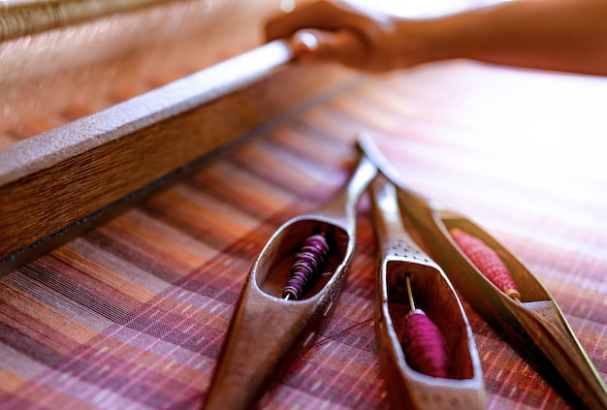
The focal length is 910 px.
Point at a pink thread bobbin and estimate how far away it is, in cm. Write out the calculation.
Position in the image: (423, 342)
Edges: (405, 276), (434, 376)
Apparent size = √((434 − 405)² + (376 − 276)²) = 104 px
Physical size ≈ 6.5 cm
Distance from the camera = focal length × physical size ÷ apparent size = 910 × 6.5 ÷ 104 = 56.9 cm
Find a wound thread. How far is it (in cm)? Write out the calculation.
Position in the image: (487, 262)
Edges: (455, 228), (520, 300)
Apparent size = √((520 − 455)² + (300 − 228)²) = 97 px
Physical size ≈ 7.0 cm
Distance from the camera = focal length × physical size ÷ apparent size = 910 × 7.0 ÷ 97 = 65.7 cm
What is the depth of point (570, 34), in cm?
77.6
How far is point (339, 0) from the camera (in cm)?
88.9
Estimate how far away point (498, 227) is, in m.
0.780
